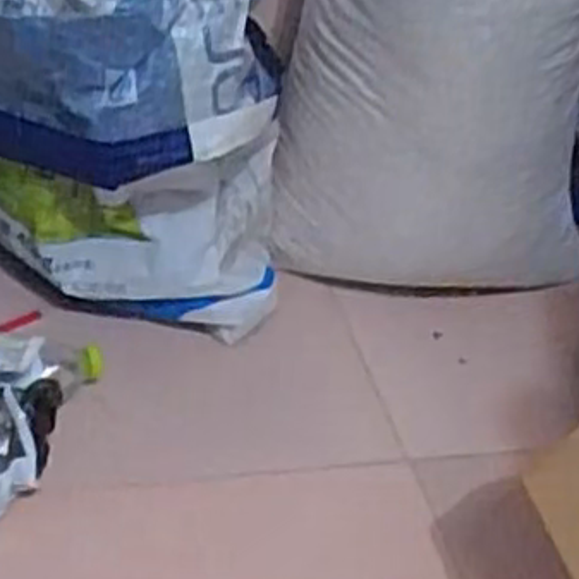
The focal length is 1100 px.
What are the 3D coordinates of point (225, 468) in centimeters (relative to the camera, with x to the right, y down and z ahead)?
(-6.2, 17.0, 107.1)

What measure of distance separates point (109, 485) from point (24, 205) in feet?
0.940

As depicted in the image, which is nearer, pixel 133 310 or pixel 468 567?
pixel 468 567

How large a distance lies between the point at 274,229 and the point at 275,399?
0.641 ft

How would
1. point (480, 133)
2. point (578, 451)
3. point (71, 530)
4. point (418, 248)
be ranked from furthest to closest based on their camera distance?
point (418, 248) → point (480, 133) → point (71, 530) → point (578, 451)

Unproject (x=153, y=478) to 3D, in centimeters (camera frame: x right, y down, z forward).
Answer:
(-12.8, 17.6, 104.2)

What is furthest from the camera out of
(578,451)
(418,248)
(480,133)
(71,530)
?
(418,248)

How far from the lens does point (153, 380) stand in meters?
1.129

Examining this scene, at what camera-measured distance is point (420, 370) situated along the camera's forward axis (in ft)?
3.923

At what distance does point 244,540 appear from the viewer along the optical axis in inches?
40.01

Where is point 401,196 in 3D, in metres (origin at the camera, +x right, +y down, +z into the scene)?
(0.113, -0.095, 1.128)

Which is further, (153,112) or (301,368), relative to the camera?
(301,368)

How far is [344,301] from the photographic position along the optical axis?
124.1cm

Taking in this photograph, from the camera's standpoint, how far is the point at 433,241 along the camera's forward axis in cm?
116.9

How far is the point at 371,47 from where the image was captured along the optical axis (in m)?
1.096

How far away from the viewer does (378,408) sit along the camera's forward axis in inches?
45.20

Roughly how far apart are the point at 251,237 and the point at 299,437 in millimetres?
228

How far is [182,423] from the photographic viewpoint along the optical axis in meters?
1.098

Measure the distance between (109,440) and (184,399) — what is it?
100 mm

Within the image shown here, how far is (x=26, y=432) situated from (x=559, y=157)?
61.2 centimetres

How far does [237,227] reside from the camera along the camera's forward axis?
1178 mm

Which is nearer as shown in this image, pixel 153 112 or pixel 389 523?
pixel 153 112

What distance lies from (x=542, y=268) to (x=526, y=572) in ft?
1.273
